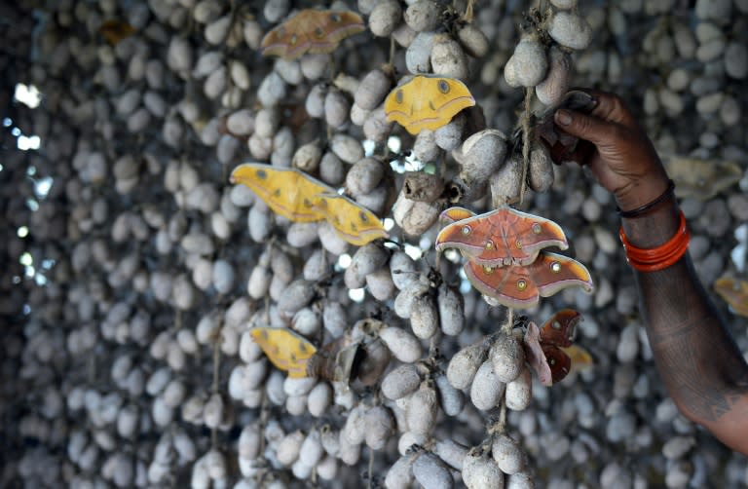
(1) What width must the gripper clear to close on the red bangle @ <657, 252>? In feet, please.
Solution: 0.2
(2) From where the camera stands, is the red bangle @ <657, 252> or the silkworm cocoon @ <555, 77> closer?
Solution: silkworm cocoon
